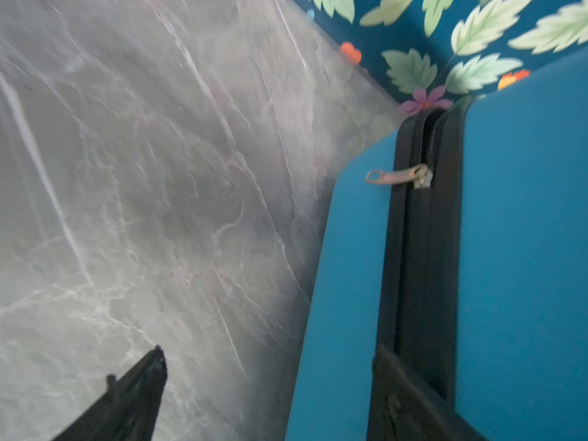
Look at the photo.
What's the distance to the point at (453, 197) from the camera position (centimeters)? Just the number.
13.3
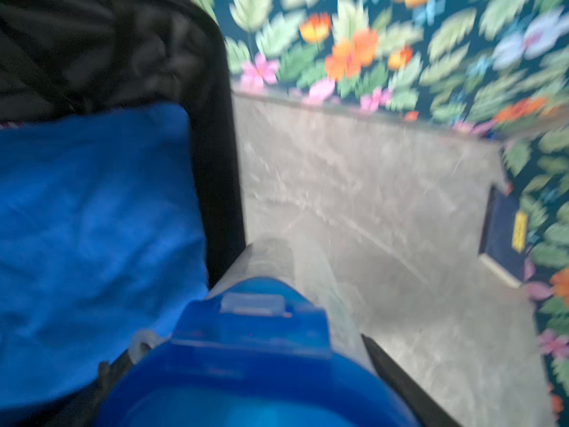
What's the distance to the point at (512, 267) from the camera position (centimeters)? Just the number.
60.8
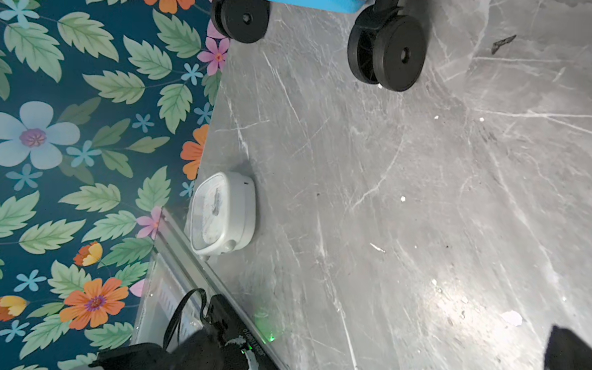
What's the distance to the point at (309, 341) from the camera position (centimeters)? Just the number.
38.4
